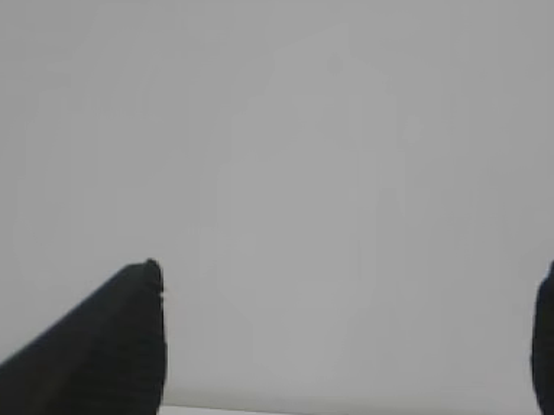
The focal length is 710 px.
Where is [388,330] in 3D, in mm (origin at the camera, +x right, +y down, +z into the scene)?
(88, 97, 566)

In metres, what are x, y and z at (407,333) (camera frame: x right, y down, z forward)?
(0.103, 0.099, 0.565)

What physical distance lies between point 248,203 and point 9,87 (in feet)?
0.593

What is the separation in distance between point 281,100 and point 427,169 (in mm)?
111

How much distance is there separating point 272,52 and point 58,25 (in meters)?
0.143

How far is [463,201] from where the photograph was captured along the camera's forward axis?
0.491 metres

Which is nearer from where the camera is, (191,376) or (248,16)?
(248,16)

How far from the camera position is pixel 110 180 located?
530mm

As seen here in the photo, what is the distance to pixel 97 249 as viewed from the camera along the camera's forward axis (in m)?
0.568

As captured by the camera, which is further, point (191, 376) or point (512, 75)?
point (191, 376)

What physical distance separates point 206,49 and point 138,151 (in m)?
0.090

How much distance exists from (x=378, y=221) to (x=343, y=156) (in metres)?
0.058

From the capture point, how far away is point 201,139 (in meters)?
0.499

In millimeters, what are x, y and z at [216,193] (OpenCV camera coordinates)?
(-44, -11, 521)

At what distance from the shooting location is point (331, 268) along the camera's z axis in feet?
1.775

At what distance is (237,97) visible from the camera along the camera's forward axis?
0.483 metres

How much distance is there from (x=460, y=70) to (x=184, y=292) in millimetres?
278

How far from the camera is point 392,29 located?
1.487ft

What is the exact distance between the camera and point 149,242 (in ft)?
1.823

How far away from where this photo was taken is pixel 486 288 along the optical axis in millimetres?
528
